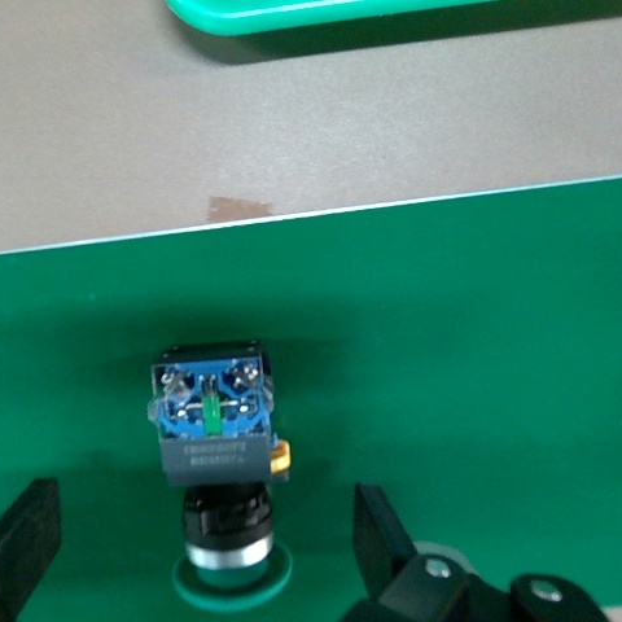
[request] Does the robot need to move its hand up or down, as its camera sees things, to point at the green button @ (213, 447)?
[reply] up
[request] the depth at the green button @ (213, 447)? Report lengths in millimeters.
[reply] 147 millimeters
